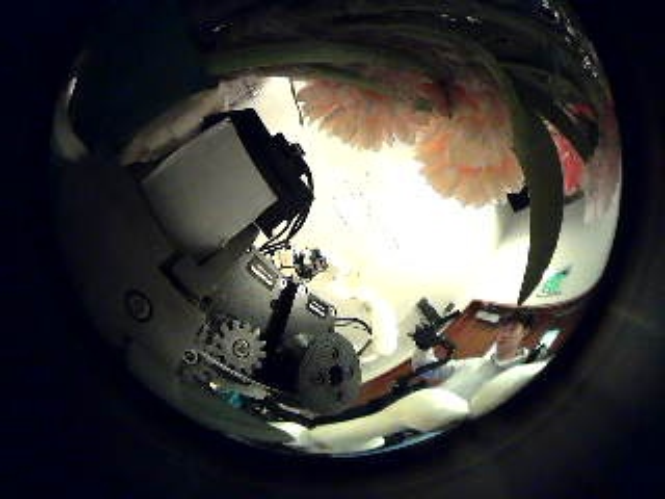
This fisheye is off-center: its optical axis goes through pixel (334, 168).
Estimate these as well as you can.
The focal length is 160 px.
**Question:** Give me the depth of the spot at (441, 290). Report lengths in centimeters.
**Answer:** It's 108.5 cm away.

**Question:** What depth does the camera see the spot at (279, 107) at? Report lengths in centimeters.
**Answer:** It's 197.2 cm away.

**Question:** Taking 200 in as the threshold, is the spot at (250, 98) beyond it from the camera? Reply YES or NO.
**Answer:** NO

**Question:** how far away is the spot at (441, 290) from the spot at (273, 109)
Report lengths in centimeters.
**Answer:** Straight line: 286.8 cm.

